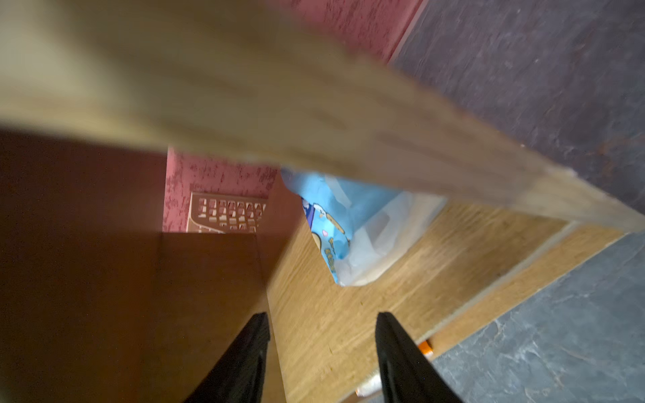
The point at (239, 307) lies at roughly 294mm from the camera.
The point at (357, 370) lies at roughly 173mm from the camera.
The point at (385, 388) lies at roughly 80mm from the camera.
